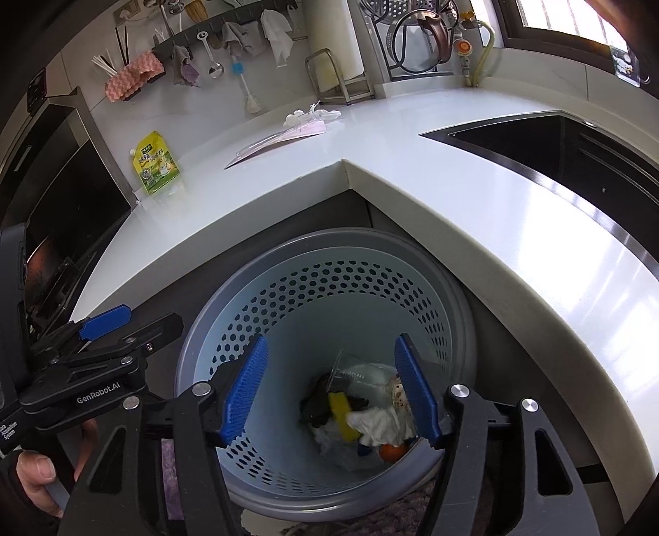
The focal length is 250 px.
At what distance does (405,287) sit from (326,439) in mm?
257

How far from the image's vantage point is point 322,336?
0.363 m

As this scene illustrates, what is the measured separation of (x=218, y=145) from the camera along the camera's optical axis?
635 millimetres

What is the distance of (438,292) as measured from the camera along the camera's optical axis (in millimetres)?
182

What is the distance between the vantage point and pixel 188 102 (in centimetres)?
52.0

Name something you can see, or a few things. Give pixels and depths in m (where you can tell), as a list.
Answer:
- sink (556,149)
- crumpled white paper (380,424): 0.302 m
- flat clear wrapper (280,138)
- perforated pale blue trash basket (330,251): 0.276 m
- clear plastic cup (358,374)
- yellow-green pouch (157,166): 0.575 m

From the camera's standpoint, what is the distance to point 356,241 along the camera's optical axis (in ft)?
0.836

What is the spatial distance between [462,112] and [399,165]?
232mm

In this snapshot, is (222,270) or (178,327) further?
(222,270)

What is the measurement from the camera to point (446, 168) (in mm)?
172

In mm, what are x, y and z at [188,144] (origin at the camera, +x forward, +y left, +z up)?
(601, 432, 415)

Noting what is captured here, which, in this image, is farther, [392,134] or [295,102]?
[295,102]

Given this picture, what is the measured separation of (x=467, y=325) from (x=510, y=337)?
0.030m

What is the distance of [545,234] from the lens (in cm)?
10.1

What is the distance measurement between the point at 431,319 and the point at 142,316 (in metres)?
0.337

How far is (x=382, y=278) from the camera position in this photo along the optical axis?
0.886 ft

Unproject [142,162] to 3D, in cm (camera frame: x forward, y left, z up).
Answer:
(55.1, 57.4, 36.2)

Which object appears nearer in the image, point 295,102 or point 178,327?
point 178,327
